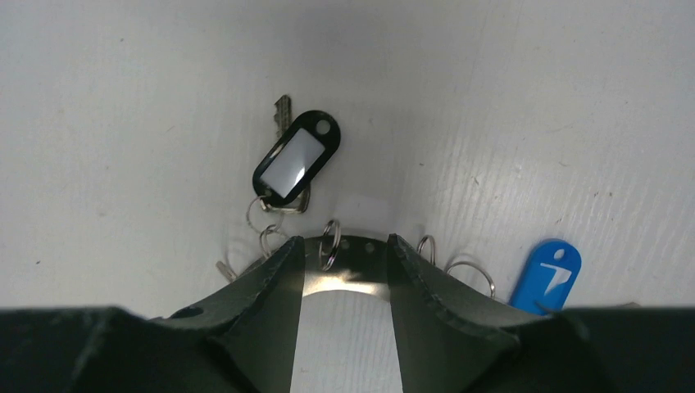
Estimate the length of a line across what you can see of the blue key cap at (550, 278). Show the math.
Real size ≈ 2.4 cm
Edge pixels: (524, 267), (571, 288)
Apparent size = √((571 - 524)² + (288 - 267)²) = 51 px
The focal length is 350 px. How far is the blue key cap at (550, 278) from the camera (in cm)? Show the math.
Depth = focal length × real size / apparent size = 350 × 2.4 / 51 = 16.5 cm
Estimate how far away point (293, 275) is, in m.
0.114
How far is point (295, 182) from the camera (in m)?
0.165
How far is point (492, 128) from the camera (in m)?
0.151
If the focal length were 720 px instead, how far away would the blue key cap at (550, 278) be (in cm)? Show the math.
Depth = focal length × real size / apparent size = 720 × 2.4 / 51 = 33.9 cm
